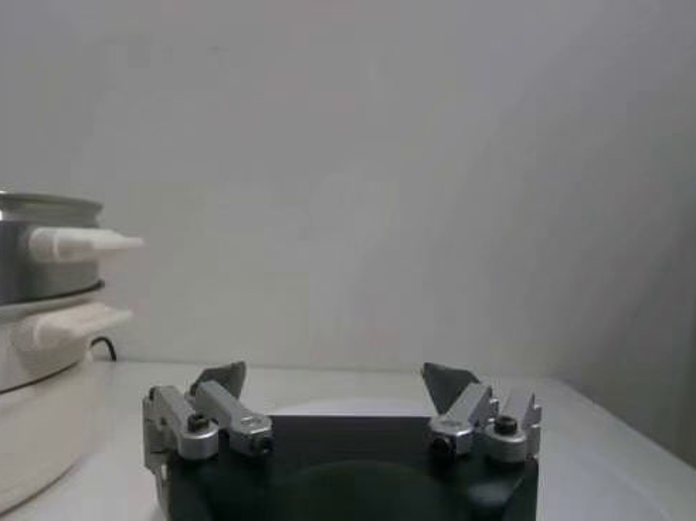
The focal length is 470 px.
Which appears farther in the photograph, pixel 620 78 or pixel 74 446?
pixel 620 78

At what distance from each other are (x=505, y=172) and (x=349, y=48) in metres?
0.269

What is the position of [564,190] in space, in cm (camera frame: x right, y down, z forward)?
(28.9, -9.4, 64.3)

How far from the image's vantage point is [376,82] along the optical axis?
0.635 metres

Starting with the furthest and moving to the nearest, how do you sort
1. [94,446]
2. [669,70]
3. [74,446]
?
[669,70] → [94,446] → [74,446]

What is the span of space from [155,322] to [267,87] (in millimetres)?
376

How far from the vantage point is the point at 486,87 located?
24.89 inches

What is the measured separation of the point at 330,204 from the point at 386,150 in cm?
10.5

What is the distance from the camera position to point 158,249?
25.99 inches

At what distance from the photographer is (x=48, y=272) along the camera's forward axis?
12.04 inches

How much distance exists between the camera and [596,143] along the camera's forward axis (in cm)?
63.7

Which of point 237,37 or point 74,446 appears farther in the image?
point 237,37

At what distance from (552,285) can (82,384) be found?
0.579m

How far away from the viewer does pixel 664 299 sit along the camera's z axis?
65.5 centimetres

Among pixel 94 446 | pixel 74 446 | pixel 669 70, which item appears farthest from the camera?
pixel 669 70

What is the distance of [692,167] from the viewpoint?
2.093ft

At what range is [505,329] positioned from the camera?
2.172ft

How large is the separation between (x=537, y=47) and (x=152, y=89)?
53.1cm

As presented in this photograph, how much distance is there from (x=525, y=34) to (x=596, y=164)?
196 millimetres

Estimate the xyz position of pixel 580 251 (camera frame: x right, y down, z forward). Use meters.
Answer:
(0.313, -0.012, 0.651)

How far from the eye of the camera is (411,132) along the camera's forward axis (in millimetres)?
640

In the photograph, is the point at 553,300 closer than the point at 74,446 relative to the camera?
No

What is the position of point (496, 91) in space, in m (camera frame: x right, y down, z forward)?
(0.197, -0.225, 0.633)
